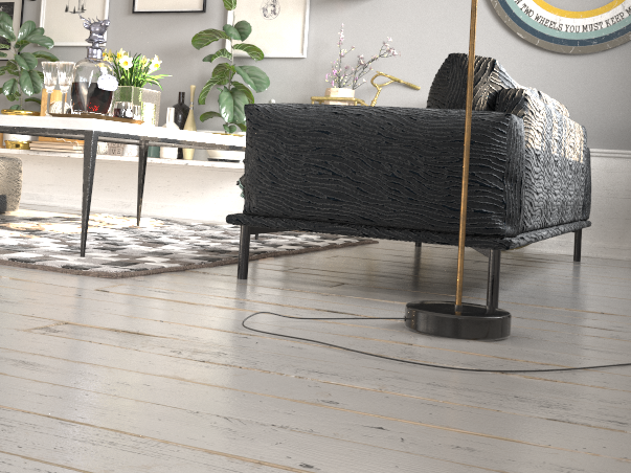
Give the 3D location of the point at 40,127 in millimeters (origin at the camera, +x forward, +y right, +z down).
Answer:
(3340, -1011, -398)

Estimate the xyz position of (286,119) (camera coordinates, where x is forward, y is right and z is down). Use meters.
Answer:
(2.93, -0.09, -0.37)

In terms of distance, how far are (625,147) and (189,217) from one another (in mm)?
2766

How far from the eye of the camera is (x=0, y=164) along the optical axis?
5.26 meters

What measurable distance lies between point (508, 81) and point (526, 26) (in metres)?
2.42

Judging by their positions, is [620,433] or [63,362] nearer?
[620,433]

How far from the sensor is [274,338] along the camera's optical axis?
2.08m

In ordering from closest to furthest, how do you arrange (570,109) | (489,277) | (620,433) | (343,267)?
(620,433) < (489,277) < (343,267) < (570,109)

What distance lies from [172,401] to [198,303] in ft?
3.38

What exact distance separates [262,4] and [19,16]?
2.01 meters

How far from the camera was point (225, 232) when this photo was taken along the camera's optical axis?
4840 mm

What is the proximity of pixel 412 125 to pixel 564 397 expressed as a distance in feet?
4.13

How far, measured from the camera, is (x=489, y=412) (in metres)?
1.56

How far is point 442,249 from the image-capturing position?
4.99 metres

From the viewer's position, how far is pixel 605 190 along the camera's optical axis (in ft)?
17.1

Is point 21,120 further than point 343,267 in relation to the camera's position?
No

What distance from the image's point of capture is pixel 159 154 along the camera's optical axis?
6.10 meters

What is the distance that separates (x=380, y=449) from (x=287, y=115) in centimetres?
177

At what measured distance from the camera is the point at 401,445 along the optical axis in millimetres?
1345

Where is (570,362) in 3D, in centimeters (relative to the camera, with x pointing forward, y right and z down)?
(205, 54, 26)

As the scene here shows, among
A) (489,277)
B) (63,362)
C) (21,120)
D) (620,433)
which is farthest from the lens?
(21,120)

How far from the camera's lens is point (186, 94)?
6.19 metres
